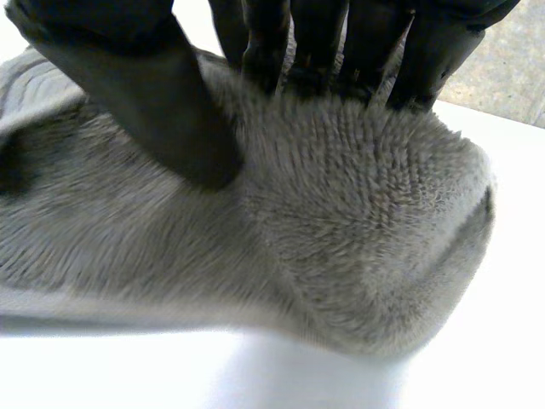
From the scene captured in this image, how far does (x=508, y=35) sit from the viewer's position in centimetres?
57.2

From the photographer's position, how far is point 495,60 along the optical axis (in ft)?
1.950

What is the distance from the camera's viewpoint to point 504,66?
586 millimetres

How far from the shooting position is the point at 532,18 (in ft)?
1.792

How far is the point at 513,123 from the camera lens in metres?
0.559

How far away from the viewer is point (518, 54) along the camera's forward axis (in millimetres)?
569

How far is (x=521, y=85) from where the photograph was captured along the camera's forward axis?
0.576m

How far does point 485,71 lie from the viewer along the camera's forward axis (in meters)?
0.608

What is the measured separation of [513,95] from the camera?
58.7 centimetres

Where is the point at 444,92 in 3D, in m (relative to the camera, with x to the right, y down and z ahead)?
(0.348, -0.218, 0.664)
